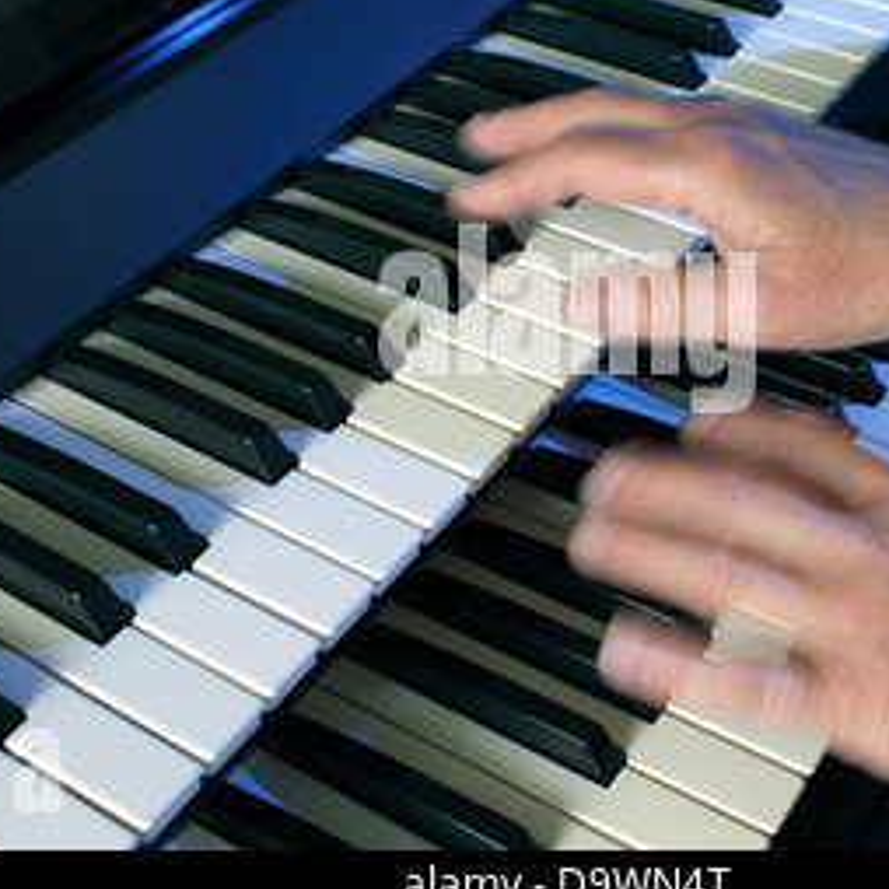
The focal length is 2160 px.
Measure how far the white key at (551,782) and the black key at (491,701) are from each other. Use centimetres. Straight line: 2.9 centimetres.
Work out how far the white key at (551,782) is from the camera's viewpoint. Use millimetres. Somewhere near 589 millimetres.
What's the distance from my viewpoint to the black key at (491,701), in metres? Roughly 0.602 metres.
